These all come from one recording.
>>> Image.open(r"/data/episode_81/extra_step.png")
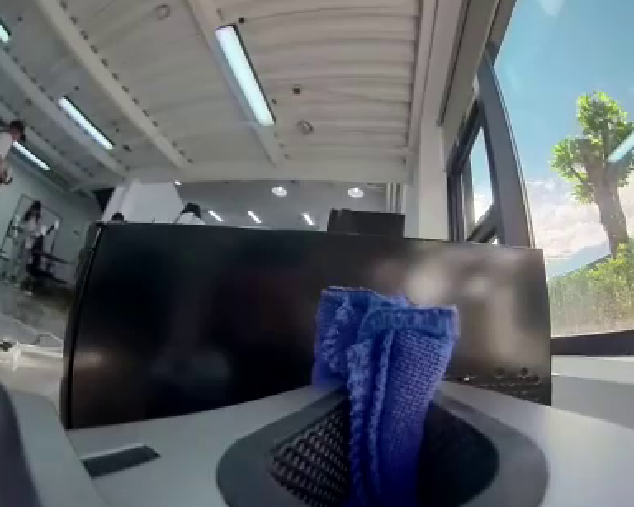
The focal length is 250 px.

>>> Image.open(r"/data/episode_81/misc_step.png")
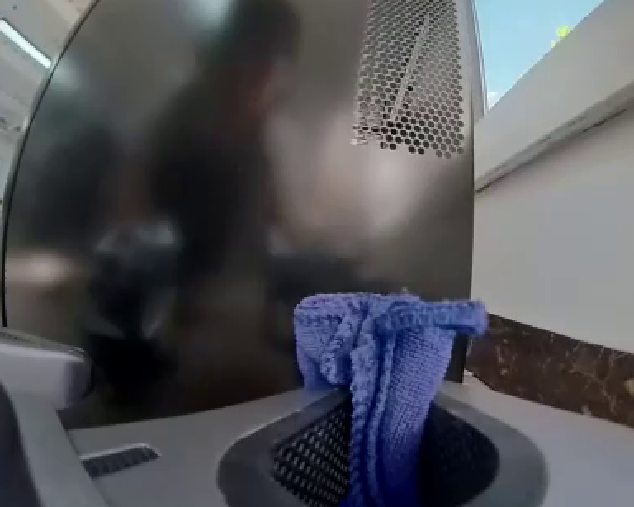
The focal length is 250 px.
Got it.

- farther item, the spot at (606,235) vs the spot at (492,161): The spot at (492,161).
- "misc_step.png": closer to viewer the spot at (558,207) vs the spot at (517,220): The spot at (558,207).
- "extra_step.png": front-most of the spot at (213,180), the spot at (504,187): The spot at (504,187).
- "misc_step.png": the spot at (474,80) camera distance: 0.9m.
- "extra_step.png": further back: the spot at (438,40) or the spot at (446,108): The spot at (446,108).
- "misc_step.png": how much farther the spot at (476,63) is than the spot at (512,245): 0.6m.
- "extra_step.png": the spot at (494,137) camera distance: 1.0m.
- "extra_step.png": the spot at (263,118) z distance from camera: 2.7m.
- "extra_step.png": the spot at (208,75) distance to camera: 2.6m.
